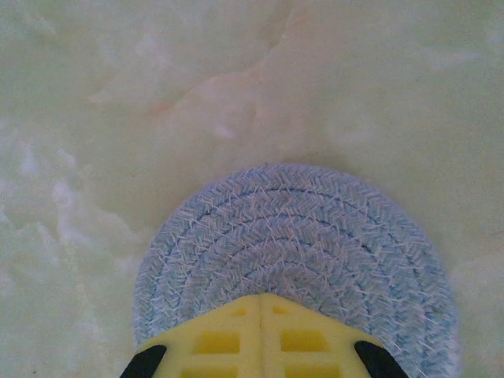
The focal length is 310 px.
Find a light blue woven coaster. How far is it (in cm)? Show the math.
Pixel: (307, 234)
Opposite edges: (149, 247), (446, 281)
Apparent size = sqrt((446 - 149)**2 + (281 - 247)**2) = 299 px
Actual size ~ 9.5 cm
Depth = focal length * actual size / apparent size = 310 * 9.5 / 299 = 9.8 cm
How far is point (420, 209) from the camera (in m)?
0.10
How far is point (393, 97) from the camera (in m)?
0.10
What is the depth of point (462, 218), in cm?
9.5
